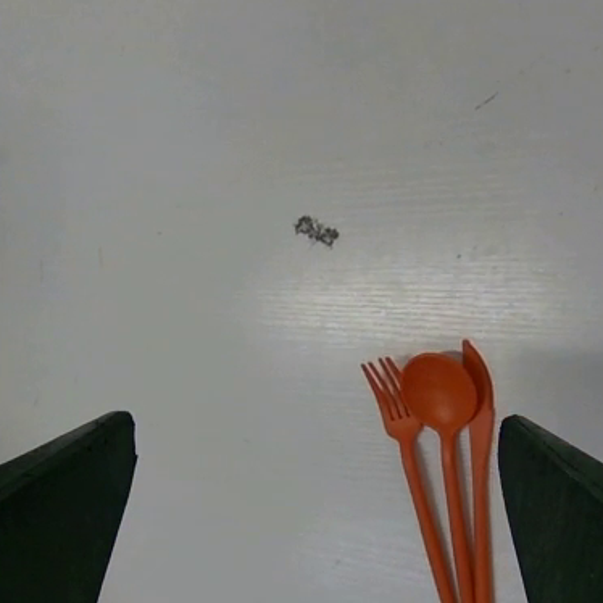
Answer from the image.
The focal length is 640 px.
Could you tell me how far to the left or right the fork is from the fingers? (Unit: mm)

right: 39 mm

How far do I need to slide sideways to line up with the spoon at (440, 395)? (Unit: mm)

right: 58 mm

